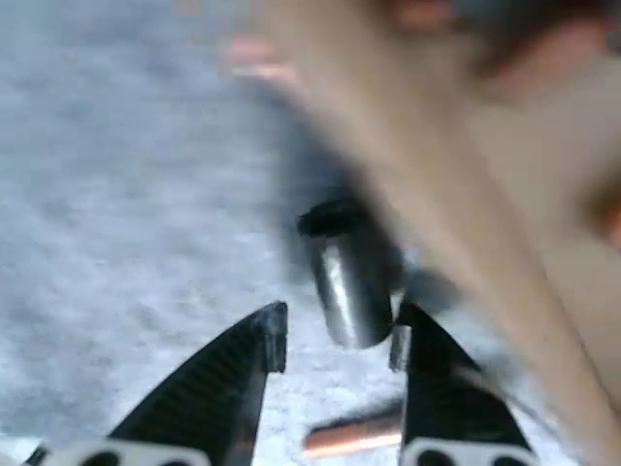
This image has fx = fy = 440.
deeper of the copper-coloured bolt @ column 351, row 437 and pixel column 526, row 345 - The copper-coloured bolt @ column 351, row 437.
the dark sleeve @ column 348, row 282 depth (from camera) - 0.10 meters.
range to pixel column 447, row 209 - 0.10 meters.
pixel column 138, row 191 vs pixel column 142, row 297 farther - Pixel column 142, row 297.
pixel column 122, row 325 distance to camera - 0.14 meters.
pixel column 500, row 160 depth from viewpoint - 0.09 meters.
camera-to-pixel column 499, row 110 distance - 0.09 meters.
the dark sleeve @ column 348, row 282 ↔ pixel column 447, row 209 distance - 0.03 meters.
